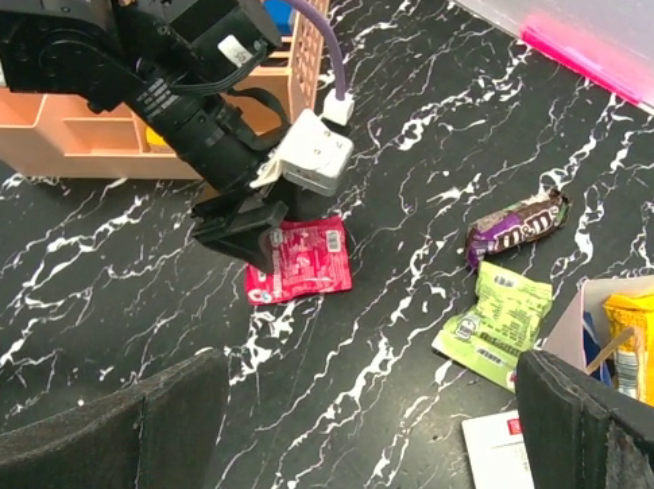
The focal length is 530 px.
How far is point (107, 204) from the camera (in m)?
0.570
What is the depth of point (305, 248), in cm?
52.0
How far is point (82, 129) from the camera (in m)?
0.547
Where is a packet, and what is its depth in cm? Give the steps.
Position in the image: (486, 338)
Opposite edges: (472, 369), (514, 274)
Size in pixels = sqrt((514 - 472)**2 + (369 - 274)**2) = 104 px
Actual size ~ 9.8 cm
Distance = focal length * actual size / size in pixels = 530 * 9.8 / 104 = 49.9 cm
